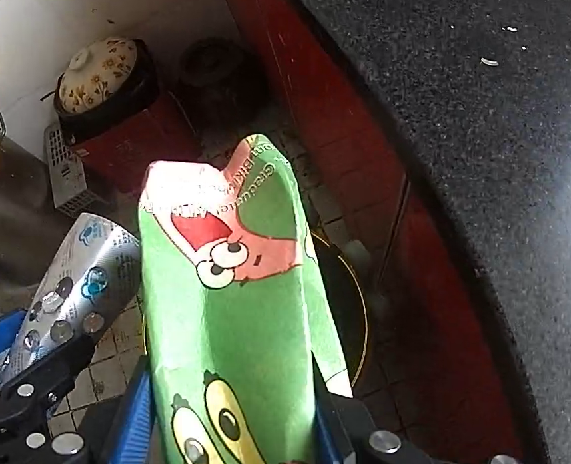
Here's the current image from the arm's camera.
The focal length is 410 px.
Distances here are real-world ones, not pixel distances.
<question>For the log: distance between pixel 74,11 and pixel 54,196?</question>
<answer>approx. 0.477 metres</answer>
<question>Looking at this photo, what's the depth of pixel 542,146?</question>
<answer>approx. 0.142 metres</answer>
<question>Looking at this photo, what's the depth of pixel 7,405?</question>
<answer>approx. 0.113 metres</answer>
<question>Need depth of pixel 308,129 from the camera.</question>
<answer>approx. 0.700 metres</answer>
<question>From the camera, how far is pixel 384,243?</question>
<answer>approx. 0.484 metres</answer>
<question>Is pixel 54,196 more remote from the camera than pixel 216,292?</question>
<answer>yes</answer>
<question>Need depth of pixel 74,11 from the camera.</question>
<answer>approx. 0.757 metres</answer>
